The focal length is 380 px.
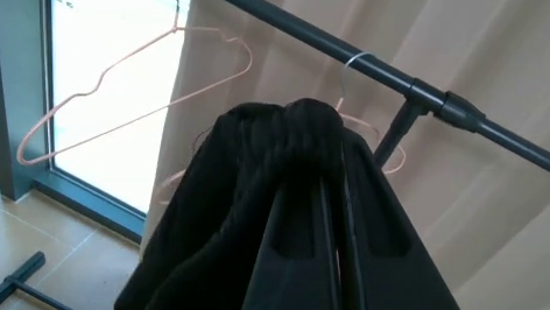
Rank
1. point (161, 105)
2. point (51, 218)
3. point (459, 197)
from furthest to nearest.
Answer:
point (51, 218) > point (161, 105) > point (459, 197)

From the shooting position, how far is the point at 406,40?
2.024ft

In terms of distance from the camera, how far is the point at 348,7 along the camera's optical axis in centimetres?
64.7

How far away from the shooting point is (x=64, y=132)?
1.440 m

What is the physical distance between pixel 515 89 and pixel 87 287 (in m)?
1.410

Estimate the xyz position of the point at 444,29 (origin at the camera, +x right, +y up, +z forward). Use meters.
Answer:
(0.279, 0.206, 0.599)

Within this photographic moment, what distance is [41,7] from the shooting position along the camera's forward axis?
1.175m

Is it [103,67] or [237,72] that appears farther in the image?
[103,67]

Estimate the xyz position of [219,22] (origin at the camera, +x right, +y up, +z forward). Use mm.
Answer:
(-102, 249, 718)

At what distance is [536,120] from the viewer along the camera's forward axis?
60.9 cm

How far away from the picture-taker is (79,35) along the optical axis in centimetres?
116.3

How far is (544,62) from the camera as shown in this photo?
56.5 centimetres

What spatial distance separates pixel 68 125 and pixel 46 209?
1.147 feet

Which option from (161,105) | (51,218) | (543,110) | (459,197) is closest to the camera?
(543,110)

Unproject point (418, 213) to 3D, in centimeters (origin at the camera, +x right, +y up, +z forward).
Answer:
(31.3, -12.8, 79.3)

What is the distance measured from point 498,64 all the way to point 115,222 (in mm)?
1360

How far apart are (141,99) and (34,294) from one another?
733 millimetres

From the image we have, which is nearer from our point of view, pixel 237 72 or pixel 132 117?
pixel 237 72

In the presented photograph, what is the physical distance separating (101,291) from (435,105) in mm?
1328

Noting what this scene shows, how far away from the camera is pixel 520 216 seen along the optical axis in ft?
2.309

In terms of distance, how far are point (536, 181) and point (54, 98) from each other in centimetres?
146.0

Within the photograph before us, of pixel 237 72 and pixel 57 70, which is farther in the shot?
pixel 57 70

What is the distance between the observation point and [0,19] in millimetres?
1093
